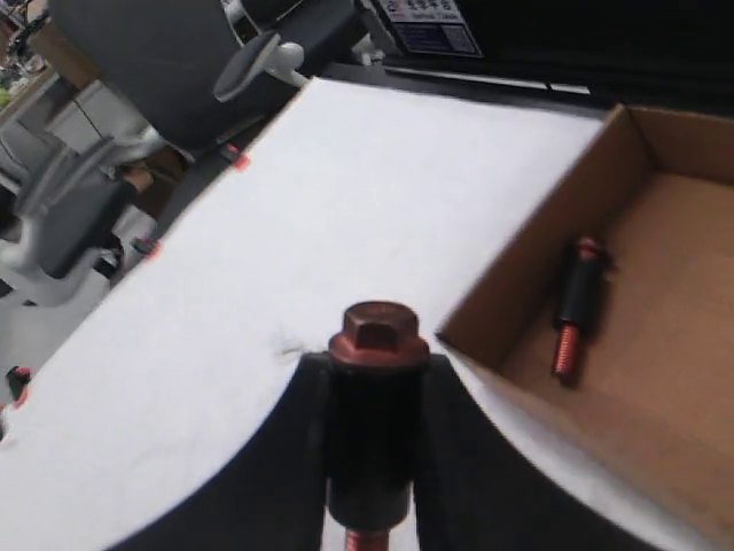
> Next: the spot at column 494, row 501 or the bolt at column 379, row 333, which is closer to the camera?
spot at column 494, row 501
> What's the length of the vector from the spot at column 296, row 195 to the bolt at column 379, row 333, in cm? Digits only.
42.8
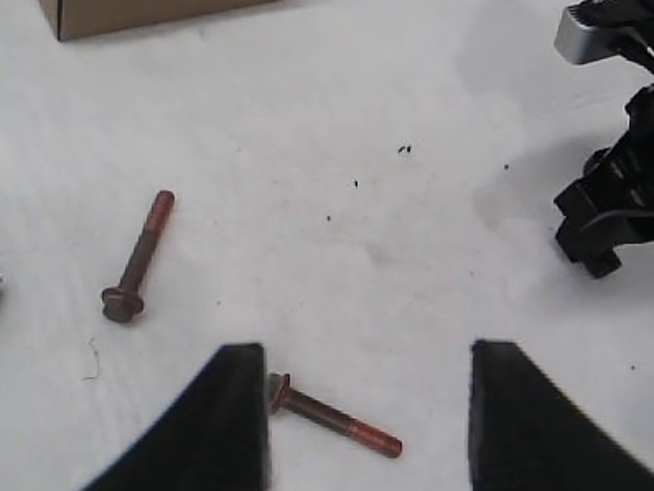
> Next: the copper bolt at column 333, row 417 or the spot at column 345, row 10, which is closer to the camera?
copper bolt at column 333, row 417
> What's the length of the vector from the copper bolt at column 333, row 417 to the spot at column 455, row 389, in cm? Digits only.
7.3
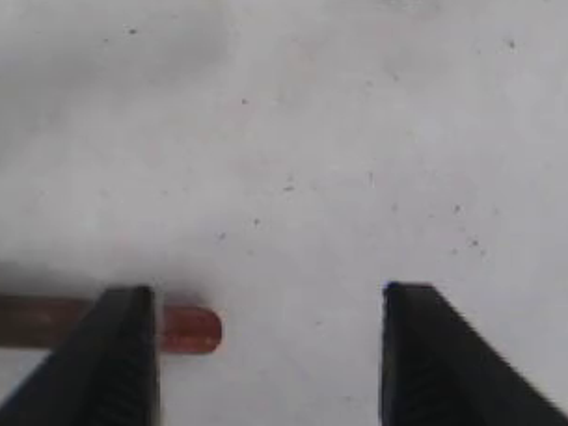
> Next: the counter at column 36, row 69 or the spot at column 121, row 399, which is closer to the camera?
spot at column 121, row 399
> What's the length of the vector from the spot at column 241, row 272 to the counter at column 36, row 69, in cm? Digits only.
6.6
